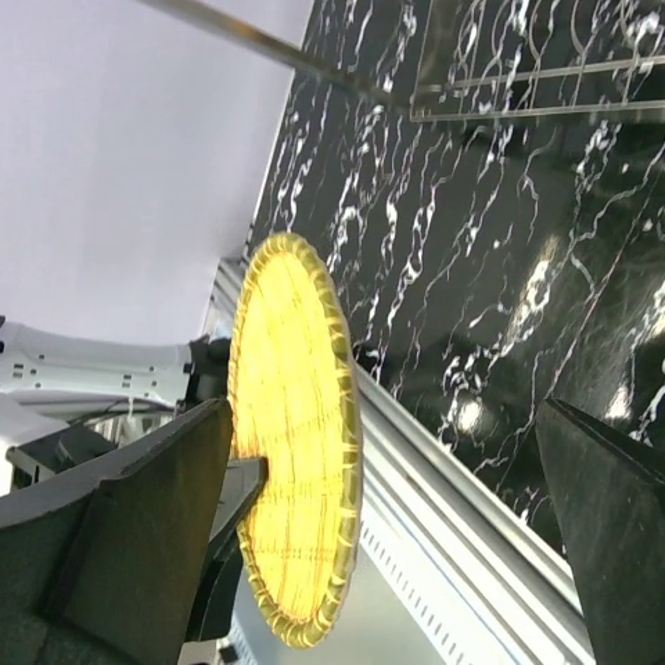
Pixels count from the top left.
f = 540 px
| fingers to the round woven plate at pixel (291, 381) forward along the gripper's axis | 64 mm. |
| sideways offset of the round woven plate from fingertips | Left by 43 mm. |
